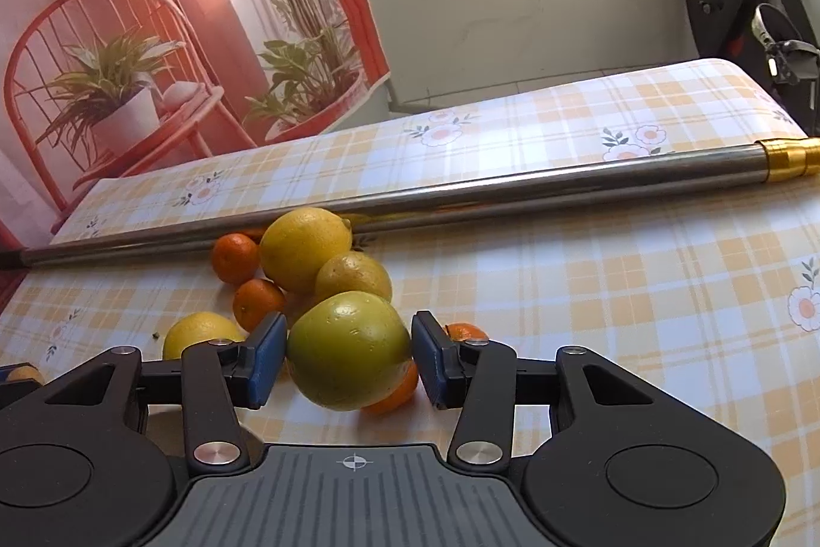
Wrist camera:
**To pick up the green-yellow fruit at <347, 351>, how wide is it across? (Unit: mm) Roughly is fine. Don't use digits.**
thirty-eight millimetres

**When you look at this photo, can you tell me which of the two, the long metal pole at <401, 216> or the green-yellow fruit at <347, 351>, is positioned farther away from the camera that took it?**
the long metal pole

